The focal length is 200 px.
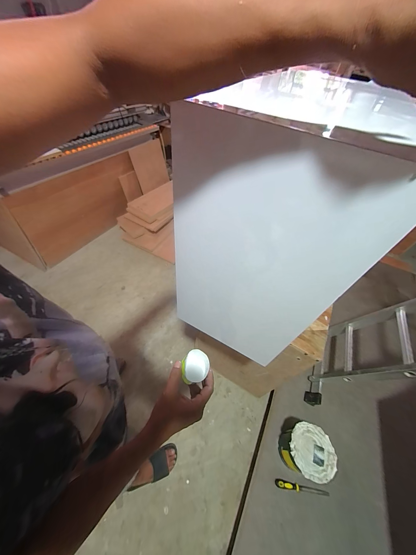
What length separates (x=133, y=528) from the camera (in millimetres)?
881

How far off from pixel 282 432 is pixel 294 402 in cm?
19.6

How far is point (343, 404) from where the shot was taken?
1.221 metres

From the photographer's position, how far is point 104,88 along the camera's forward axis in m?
0.207

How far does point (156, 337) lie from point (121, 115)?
1.843 m

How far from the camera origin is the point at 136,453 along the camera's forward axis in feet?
1.048

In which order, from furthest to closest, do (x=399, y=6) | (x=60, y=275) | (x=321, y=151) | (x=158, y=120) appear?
(x=158, y=120), (x=60, y=275), (x=321, y=151), (x=399, y=6)

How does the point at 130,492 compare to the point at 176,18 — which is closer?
the point at 176,18

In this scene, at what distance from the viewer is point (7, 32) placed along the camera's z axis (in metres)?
0.160

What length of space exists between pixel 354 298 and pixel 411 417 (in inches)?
33.38

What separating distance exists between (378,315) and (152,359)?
53.42 inches

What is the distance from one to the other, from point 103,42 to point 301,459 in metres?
1.300

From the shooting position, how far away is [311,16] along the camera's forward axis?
150 mm

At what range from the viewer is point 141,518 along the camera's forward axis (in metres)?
0.908

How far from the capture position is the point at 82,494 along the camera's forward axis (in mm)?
287

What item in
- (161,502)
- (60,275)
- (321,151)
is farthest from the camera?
(60,275)

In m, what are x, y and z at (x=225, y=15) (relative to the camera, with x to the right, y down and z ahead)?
(0.013, -0.204, 0.160)

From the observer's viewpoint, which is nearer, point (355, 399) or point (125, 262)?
point (355, 399)

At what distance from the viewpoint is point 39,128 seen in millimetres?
181

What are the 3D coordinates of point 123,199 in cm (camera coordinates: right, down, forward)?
(-82.8, -76.2, 200.4)

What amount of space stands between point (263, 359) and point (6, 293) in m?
0.607

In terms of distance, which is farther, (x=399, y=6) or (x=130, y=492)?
(x=130, y=492)

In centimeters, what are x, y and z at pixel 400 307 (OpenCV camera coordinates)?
(96.8, 15.3, 103.3)
